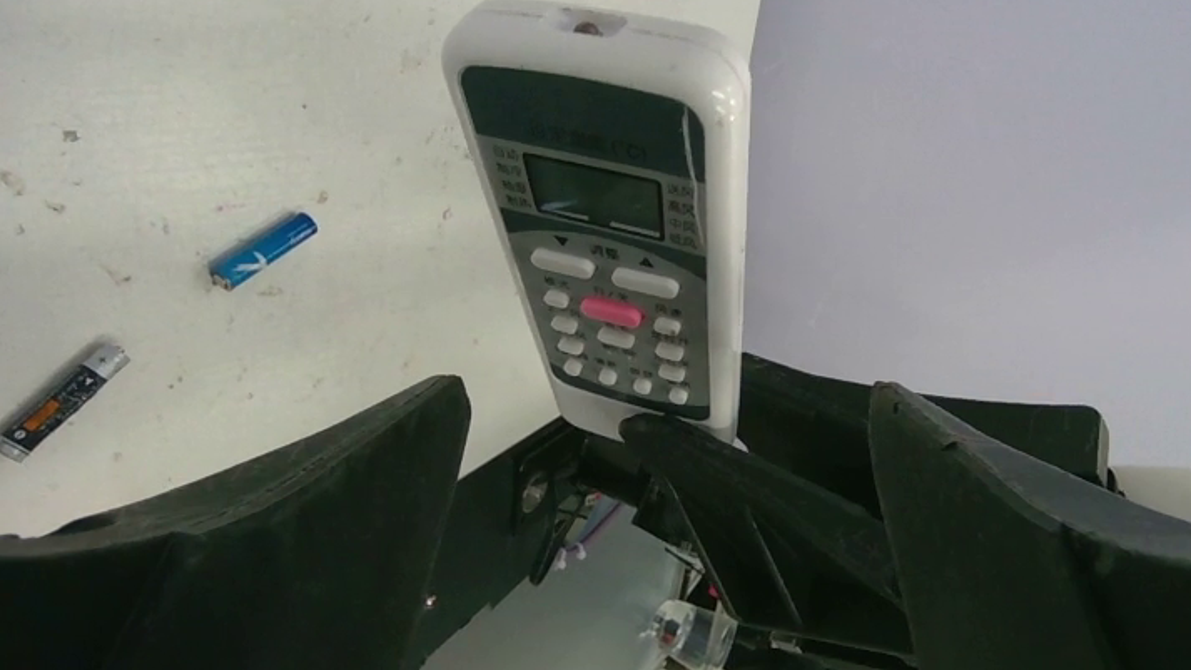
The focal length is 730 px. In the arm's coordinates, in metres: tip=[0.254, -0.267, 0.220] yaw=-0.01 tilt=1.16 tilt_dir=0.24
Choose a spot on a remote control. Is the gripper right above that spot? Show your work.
Remote control: at (610, 218)
Going straight down, the gripper lands at: (56, 190)
Gap right in the image ≈ 0.008 m
Gap up in the image ≈ 0.033 m, after correcting for the viewing angle (in raw pixels, the point is below the landing spot)
Image right, in the arm's axes = (cos(yaw), sin(yaw)) = (cos(-0.01), sin(-0.01)) = (1.000, -0.010)
Image up, in the arm's axes = (-sin(yaw), cos(yaw)) = (0.010, 1.000)
Move = gap right × image right + gap up × image up = 0.008 × (1.000, -0.010) + 0.033 × (0.010, 1.000) = (0.008, 0.033) m
New position = tip + move = (0.254, -0.267) + (0.008, 0.033) = (0.262, -0.234) m
Length of the move = √(0.008² + 0.033²) = 0.034 m
Lined up (within 0.02 m)? 0.034 ≥ 0.02, so no
